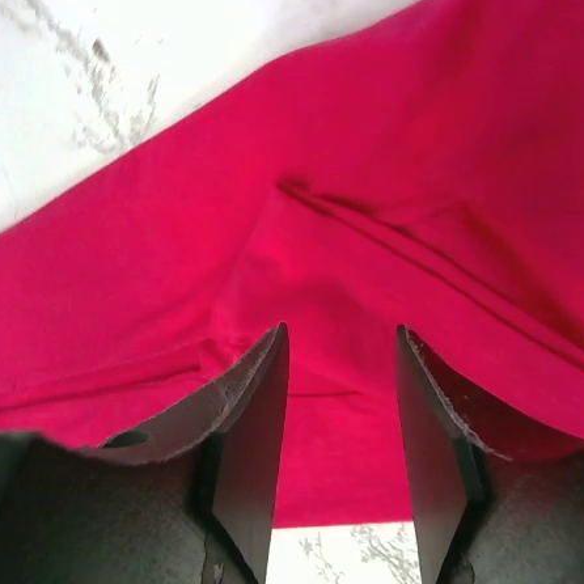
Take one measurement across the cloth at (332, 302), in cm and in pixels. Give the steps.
Physical size ≈ 21.7 cm
Endpoints: (269, 65), (390, 518)
Apparent size = √((390 - 269)² + (518 - 65)²) = 469 px
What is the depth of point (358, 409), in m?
0.244
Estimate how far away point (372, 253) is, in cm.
21.9
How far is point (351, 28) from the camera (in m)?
0.210
